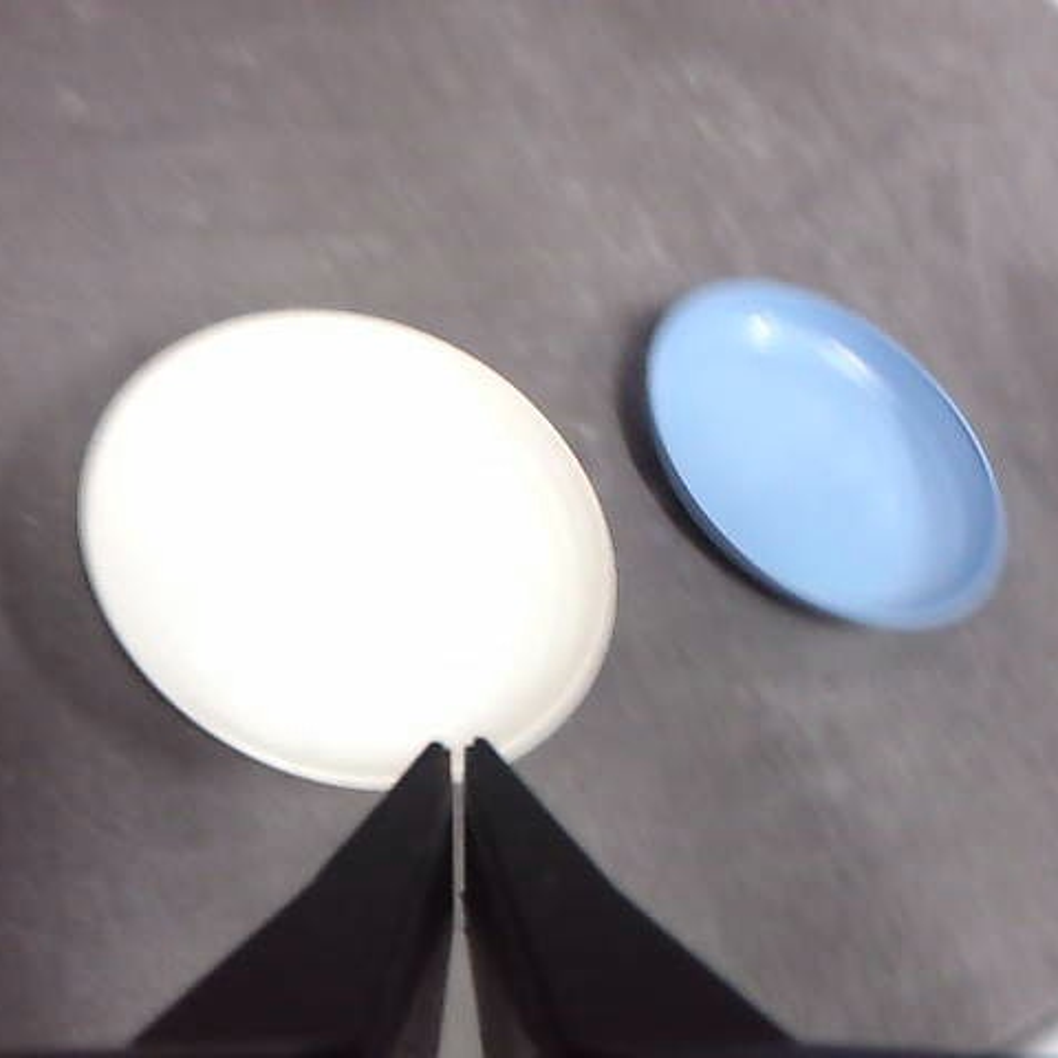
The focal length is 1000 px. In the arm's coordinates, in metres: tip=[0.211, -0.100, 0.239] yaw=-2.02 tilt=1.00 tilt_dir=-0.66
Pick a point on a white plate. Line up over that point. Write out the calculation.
White plate: at (347, 549)
Where the gripper would land: (234, 1045)
Error right in the picture: about 0.020 m
Error up in the picture: about 0.174 m
Picture right, in the arm's axes = (cos(yaw), sin(yaw)) = (cos(-2.02), sin(-2.02)) = (-0.434, -0.901)
Picture up, in the arm's axes = (-sin(yaw), cos(yaw)) = (0.901, -0.434)
Move = error right * picture right + error up * picture up = 0.020 * (-0.434, -0.901) + 0.174 * (0.901, -0.434) = (0.148, -0.094) m
New position = tip + move = (0.211, -0.100) + (0.148, -0.094) = (0.359, -0.194) m
Length of the move = sqrt(0.148^2 + (-0.094)^2) = 0.175 m
Already lined up (within 0.02 m)? 0.175 >= 0.02, so no
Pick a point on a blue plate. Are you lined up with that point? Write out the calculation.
Blue plate: at (818, 452)
Where the gripper would land: (234, 1045)
Error right in the picture: about 0.263 m
Error up in the picture: about 0.284 m
Picture right, in the arm's axes = (cos(yaw), sin(yaw)) = (cos(-2.02), sin(-2.02)) = (-0.434, -0.901)
Picture up, in the arm's axes = (-sin(yaw), cos(yaw)) = (0.901, -0.434)
Move = error right * picture right + error up * picture up = 0.263 * (-0.434, -0.901) + 0.284 * (0.901, -0.434) = (0.142, -0.360) m
New position = tip + move = (0.211, -0.100) + (0.142, -0.360) = (0.353, -0.460) m
Length of the move = sqrt(0.142^2 + (-0.360)^2) = 0.387 m
Lined up (within 0.02 m)? 0.387 >= 0.02, so no
